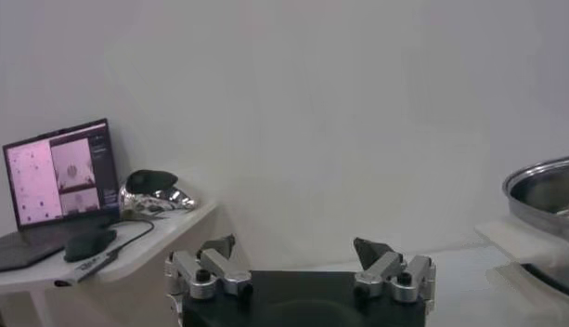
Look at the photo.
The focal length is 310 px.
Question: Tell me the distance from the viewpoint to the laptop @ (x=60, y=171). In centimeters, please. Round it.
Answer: Looks like 82 centimeters.

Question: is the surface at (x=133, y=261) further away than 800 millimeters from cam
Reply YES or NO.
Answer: NO

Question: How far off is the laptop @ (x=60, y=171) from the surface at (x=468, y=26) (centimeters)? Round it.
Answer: Approximately 103 centimeters.

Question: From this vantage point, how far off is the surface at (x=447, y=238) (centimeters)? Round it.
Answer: That's 66 centimeters.

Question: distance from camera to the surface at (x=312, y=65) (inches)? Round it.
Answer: Approximately 26 inches.

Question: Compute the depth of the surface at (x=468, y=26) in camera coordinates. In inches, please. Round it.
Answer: 23 inches or so.

